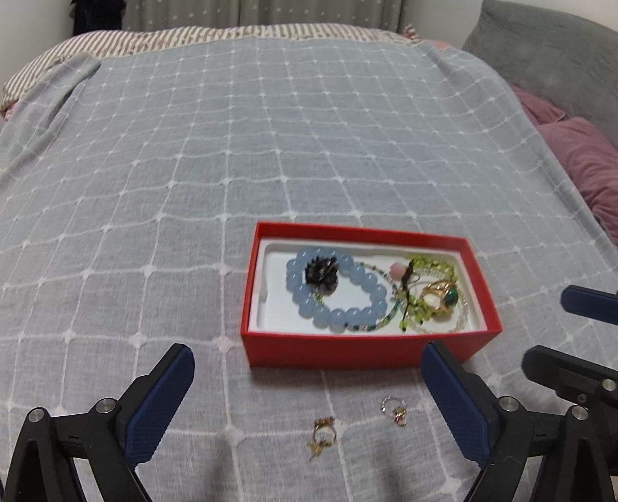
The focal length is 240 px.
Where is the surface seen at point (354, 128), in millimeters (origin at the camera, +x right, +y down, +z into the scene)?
(86, -249, 491)

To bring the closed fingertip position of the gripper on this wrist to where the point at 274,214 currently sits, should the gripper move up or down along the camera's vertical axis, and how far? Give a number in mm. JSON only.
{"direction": "up", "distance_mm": 82}

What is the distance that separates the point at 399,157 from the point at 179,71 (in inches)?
24.40

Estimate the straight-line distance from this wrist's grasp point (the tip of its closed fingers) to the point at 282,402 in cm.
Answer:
7.9

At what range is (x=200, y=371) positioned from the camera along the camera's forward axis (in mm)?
181

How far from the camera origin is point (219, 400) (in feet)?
0.56

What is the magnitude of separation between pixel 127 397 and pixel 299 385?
13.5cm

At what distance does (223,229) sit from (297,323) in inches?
5.59

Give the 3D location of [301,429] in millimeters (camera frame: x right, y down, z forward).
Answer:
(-5, 113, 163)

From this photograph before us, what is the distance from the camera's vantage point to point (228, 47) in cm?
60.6

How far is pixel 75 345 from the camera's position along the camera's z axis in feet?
0.56

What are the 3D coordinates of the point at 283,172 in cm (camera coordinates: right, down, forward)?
(-3.3, -11.1, 35.1)

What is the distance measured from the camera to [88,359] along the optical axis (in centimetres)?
16.6

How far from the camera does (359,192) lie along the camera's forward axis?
13.40 inches

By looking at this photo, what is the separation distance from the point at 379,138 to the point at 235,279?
0.39m

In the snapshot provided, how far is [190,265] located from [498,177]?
1.696 feet

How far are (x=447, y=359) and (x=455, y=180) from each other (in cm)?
39.0

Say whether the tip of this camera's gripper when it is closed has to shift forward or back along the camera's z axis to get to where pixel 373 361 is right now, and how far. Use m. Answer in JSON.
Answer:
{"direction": "forward", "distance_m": 0.052}

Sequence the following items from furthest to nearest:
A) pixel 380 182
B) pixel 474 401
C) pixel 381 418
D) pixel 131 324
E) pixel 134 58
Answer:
pixel 134 58 → pixel 380 182 → pixel 131 324 → pixel 381 418 → pixel 474 401

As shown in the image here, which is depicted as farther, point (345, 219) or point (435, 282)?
point (345, 219)

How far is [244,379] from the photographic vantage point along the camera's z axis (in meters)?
0.18

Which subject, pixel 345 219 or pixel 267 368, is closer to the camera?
pixel 267 368

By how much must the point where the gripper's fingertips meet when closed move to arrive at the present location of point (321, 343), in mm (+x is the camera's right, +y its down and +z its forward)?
(7, 14, 27)

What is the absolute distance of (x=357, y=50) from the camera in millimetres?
632

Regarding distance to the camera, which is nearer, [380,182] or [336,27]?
[380,182]

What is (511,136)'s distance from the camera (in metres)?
0.48

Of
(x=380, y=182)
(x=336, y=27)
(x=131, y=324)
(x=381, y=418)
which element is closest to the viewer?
(x=381, y=418)
